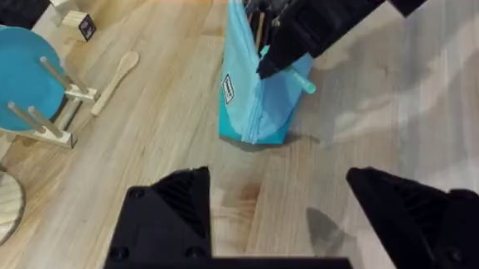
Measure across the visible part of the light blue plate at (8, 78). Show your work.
Real span ≈ 11.1 cm
Edges: (5, 27), (22, 130)
Apparent span = √((22 - 5)² + (130 - 27)²) = 104 px
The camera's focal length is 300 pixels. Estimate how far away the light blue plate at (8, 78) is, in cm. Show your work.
Depth = focal length · real span / apparent span = 300 · 11.1 / 104 = 32.0 cm
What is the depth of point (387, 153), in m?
0.339
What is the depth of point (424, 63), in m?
0.388
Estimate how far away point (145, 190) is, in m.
0.159
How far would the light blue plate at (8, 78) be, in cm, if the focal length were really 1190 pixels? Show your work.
Depth = focal length · real span / apparent span = 1190 · 11.1 / 104 = 127.0 cm
